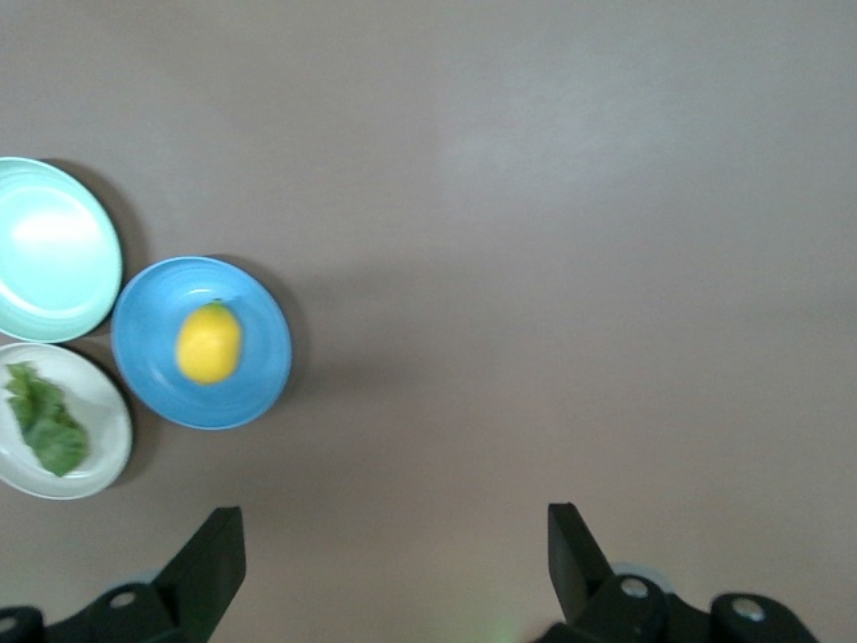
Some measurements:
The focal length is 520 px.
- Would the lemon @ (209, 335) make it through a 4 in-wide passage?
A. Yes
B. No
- A
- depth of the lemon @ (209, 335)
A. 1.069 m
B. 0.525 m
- B
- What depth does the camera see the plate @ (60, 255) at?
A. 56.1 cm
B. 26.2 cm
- A
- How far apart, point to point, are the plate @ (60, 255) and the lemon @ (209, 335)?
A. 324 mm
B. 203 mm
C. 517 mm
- B
